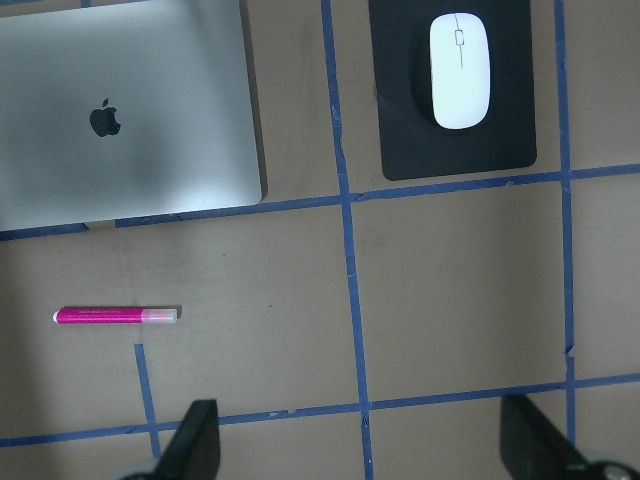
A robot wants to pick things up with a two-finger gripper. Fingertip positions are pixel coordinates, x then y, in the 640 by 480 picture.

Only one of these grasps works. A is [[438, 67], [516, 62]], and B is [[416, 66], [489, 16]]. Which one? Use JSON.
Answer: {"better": "B", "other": "finger_hits_object"}

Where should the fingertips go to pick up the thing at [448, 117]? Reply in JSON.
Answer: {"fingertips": [[419, 74], [496, 67]]}

